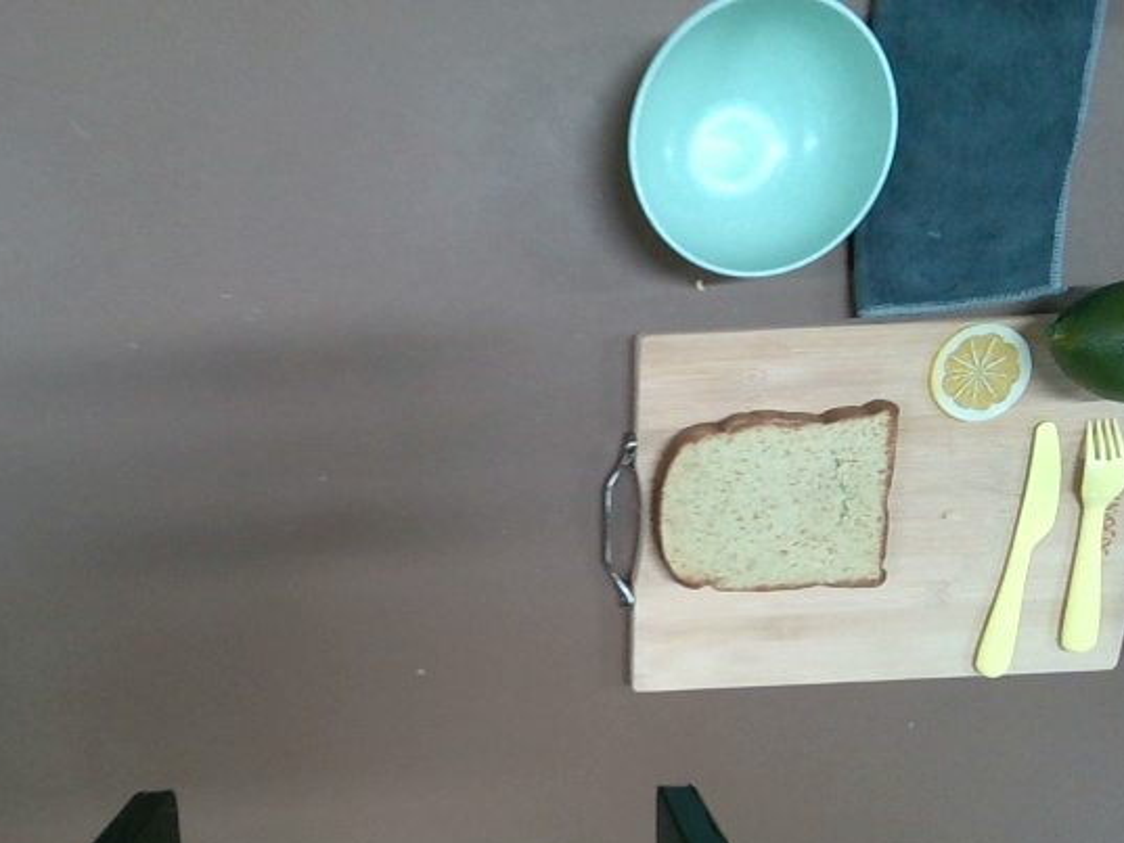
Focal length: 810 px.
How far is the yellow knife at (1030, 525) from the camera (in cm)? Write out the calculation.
Actual size ≈ 16.9 cm
Opposite edges: (991, 677), (1056, 430)
Apparent size = sqrt((1056 - 991)^2 + (677 - 430)^2) = 255 px
Depth = focal length * actual size / apparent size = 810 * 16.9 / 255 = 53.7 cm
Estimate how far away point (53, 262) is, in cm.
46.5
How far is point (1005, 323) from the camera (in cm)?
47.2
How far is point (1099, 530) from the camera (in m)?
0.515
